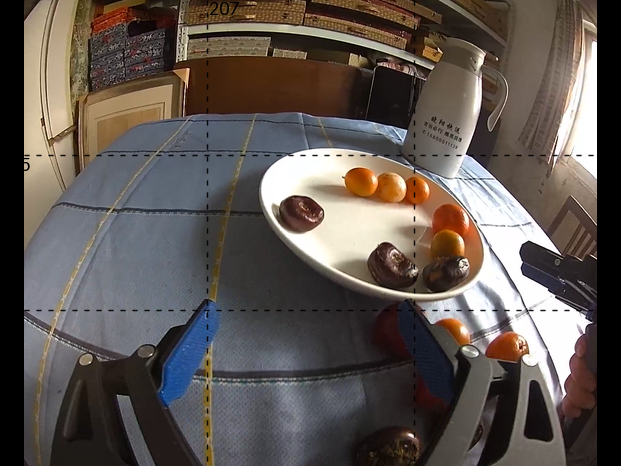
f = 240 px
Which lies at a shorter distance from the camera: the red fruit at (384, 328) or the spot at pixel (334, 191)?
The red fruit at (384, 328)

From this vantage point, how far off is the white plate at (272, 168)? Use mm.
Around 253 mm

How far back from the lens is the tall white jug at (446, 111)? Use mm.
Around 355 mm

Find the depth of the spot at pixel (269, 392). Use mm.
Around 125 mm

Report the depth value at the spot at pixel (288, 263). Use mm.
Around 208 mm

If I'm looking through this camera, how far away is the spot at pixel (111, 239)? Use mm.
Around 186 mm

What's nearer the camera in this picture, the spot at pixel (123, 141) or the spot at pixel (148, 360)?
The spot at pixel (148, 360)

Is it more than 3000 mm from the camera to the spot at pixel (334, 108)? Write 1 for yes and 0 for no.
0

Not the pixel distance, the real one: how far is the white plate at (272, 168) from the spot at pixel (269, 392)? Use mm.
Around 214 mm

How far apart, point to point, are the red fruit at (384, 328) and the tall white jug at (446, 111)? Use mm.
Around 415 mm

